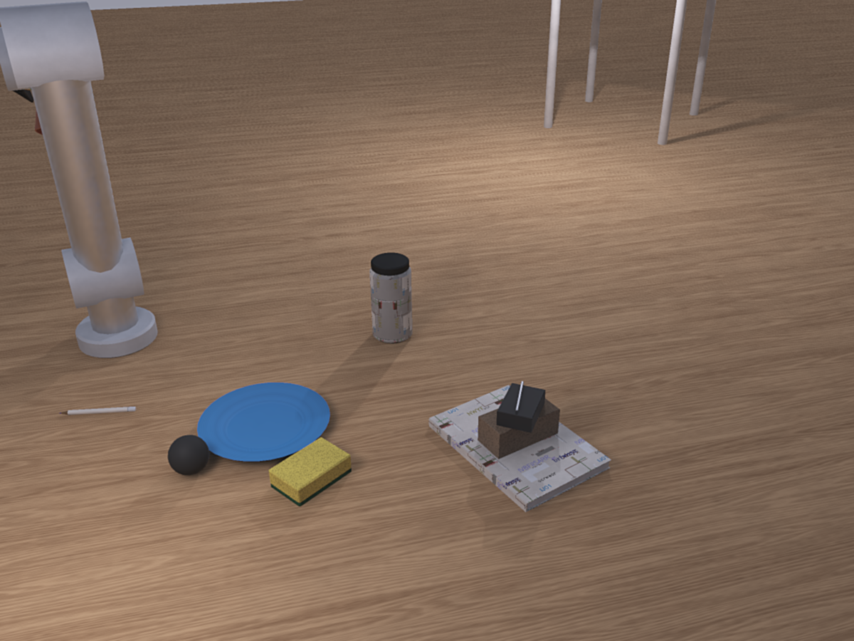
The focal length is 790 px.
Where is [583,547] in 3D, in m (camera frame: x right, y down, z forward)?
(0.197, 0.286, 1.002)

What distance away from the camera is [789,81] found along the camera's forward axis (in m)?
3.14

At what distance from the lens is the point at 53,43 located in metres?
1.06

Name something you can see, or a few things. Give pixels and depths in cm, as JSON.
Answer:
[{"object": "pen", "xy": [99, 411], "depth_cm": 125.6}, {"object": "box", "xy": [525, 410], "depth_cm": 111.1}]

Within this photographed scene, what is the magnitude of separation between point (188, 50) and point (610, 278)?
2.90 m

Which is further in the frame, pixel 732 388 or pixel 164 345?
pixel 164 345

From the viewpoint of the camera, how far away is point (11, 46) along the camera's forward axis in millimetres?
1042

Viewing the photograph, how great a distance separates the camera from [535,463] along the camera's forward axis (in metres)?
1.12

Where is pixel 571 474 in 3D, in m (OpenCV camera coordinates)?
(0.199, 0.213, 1.099)

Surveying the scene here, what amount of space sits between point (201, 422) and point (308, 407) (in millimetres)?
164

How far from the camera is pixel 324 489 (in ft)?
3.60

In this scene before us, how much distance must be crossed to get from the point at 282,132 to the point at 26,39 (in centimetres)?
157.7

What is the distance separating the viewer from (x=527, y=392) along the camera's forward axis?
1151 millimetres

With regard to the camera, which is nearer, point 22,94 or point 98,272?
point 98,272

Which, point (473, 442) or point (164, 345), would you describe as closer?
point (473, 442)

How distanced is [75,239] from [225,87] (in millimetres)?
2019

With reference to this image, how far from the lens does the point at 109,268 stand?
134.5 cm

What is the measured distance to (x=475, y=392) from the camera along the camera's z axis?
4.271ft
